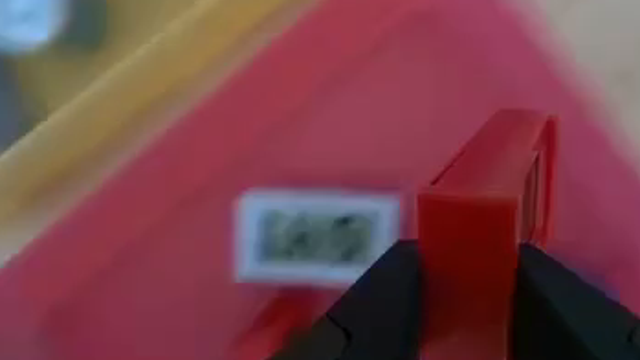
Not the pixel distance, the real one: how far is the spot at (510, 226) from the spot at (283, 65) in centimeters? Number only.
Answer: 13.7
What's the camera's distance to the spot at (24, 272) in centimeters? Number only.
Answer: 23.9
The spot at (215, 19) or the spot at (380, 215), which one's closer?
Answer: spot at (215, 19)
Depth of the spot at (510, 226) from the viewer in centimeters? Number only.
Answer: 8.9
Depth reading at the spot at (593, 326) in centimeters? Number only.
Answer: 6.9
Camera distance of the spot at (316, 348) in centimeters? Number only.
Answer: 6.7
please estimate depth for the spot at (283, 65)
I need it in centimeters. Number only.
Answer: 21.0
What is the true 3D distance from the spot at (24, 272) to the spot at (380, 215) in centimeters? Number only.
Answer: 13.5
